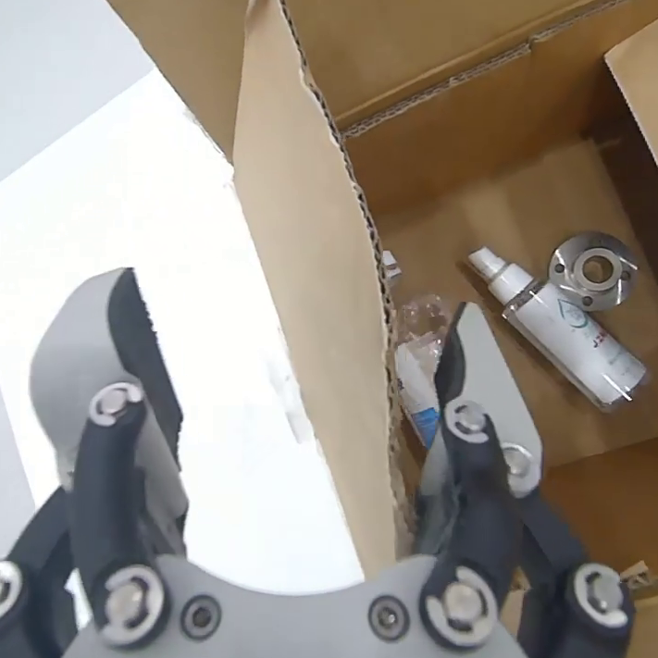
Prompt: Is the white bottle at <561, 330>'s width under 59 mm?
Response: Yes.

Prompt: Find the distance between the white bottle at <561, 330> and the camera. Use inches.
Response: 11.3 in.

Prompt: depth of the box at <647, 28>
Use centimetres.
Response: 19.8 cm.

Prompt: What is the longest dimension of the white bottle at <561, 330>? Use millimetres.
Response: 136 mm.

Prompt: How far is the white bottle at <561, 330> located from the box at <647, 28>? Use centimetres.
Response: 17.3 cm.

